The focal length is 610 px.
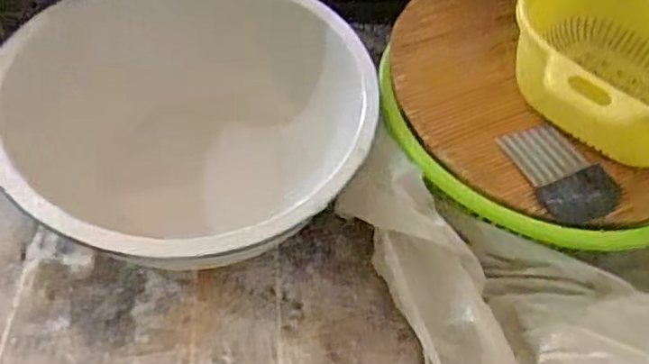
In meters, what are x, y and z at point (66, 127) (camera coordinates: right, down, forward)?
(-0.325, -0.069, 0.765)

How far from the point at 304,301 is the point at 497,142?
9.83 inches

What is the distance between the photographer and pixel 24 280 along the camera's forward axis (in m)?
0.60

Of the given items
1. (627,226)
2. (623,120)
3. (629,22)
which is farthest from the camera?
(629,22)

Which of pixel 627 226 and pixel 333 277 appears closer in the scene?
pixel 627 226

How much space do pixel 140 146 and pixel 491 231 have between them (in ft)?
1.52

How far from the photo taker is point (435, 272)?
56.6cm

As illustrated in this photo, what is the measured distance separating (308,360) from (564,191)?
28.4 cm

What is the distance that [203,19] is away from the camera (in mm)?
713

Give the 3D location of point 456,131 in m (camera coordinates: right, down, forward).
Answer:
(0.135, -0.051, 0.621)

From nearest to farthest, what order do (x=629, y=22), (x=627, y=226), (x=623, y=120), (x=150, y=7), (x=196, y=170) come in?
(x=623, y=120)
(x=627, y=226)
(x=629, y=22)
(x=150, y=7)
(x=196, y=170)

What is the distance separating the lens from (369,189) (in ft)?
1.91

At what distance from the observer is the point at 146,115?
77.4cm

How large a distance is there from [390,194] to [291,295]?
14.5 centimetres

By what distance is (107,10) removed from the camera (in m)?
0.68

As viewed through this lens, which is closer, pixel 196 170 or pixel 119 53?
pixel 119 53

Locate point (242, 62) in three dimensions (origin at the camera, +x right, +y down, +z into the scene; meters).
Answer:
(-0.101, -0.146, 0.741)

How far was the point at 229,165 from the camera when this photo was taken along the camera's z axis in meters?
0.81

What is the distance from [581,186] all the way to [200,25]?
1.493 feet

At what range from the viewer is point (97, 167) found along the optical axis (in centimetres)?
80.3

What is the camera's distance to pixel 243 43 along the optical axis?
72.8cm

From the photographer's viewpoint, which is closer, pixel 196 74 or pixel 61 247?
pixel 61 247

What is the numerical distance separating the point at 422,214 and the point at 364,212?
0.06 meters
